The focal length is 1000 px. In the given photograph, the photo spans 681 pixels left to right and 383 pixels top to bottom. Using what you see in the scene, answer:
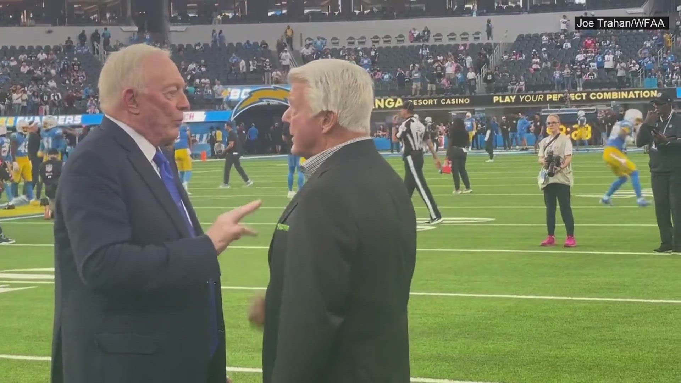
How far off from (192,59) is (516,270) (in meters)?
49.4

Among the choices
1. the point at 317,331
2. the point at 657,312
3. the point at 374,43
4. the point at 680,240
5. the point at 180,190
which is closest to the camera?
the point at 317,331

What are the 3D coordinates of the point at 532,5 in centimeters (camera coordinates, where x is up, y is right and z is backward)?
(1196, 1230, -6444)

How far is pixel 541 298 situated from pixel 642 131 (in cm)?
485

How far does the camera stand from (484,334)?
8.28 meters

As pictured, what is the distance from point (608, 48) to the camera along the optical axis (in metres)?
55.6

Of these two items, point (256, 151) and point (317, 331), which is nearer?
point (317, 331)

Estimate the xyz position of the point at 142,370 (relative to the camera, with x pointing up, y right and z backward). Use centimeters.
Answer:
(-59, -65, -332)

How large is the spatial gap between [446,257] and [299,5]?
5483 cm

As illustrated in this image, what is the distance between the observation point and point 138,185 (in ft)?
11.1

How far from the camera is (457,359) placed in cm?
740

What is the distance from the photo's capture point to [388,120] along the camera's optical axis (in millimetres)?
53469

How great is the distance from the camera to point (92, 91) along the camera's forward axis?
5319 cm

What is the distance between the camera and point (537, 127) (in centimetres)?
4728

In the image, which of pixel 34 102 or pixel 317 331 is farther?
pixel 34 102

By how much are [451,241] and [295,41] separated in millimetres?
50073

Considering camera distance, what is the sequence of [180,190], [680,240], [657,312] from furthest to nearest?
[680,240] → [657,312] → [180,190]

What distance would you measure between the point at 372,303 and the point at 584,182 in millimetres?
23786

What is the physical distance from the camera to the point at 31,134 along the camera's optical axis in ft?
86.0

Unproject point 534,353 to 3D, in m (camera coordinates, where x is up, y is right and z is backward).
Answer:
(-1.22, 1.46, -7.53)

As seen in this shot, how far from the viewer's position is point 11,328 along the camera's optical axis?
9.23 m

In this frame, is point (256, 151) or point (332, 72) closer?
point (332, 72)

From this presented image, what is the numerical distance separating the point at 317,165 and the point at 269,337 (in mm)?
601
